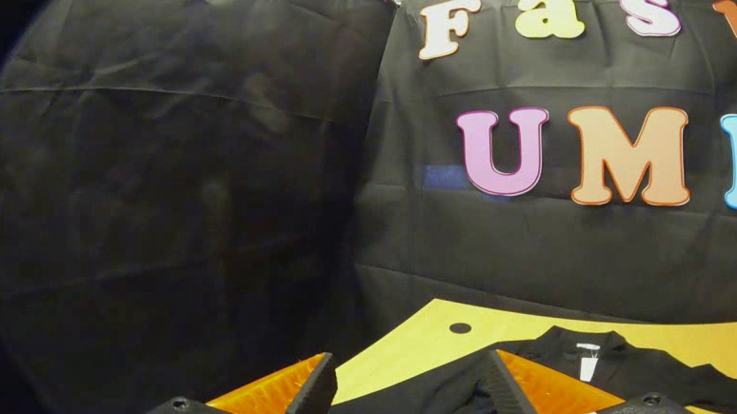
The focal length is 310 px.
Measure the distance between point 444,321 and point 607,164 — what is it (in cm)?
64.2

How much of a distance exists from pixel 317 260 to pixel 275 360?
390 mm

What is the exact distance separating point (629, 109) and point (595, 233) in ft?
1.368

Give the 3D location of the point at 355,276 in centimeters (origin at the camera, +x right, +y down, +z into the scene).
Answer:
(-5.5, 30.7, 115.0)

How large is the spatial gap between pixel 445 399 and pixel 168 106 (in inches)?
32.06

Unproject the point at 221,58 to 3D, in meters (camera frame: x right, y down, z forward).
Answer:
(-0.375, -0.404, 0.588)

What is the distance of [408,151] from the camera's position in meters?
1.082

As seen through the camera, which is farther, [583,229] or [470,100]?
[470,100]

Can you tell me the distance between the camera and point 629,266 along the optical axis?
0.559 m

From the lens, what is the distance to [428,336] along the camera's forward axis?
1.944 feet

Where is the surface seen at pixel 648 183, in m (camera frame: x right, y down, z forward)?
(0.716, -0.077, 0.524)

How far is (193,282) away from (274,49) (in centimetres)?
71.0

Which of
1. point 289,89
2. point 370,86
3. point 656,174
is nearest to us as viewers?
point 656,174

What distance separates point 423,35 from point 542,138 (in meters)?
0.688

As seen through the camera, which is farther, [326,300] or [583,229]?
[326,300]

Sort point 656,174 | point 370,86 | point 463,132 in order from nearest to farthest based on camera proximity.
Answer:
point 656,174, point 463,132, point 370,86

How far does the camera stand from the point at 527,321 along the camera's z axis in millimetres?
611

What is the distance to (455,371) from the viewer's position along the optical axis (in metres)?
0.449

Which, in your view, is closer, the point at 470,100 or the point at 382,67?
the point at 470,100

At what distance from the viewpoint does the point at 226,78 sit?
614mm

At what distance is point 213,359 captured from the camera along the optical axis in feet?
1.923

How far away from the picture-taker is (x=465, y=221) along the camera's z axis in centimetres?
92.2

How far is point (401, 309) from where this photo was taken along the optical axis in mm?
1078
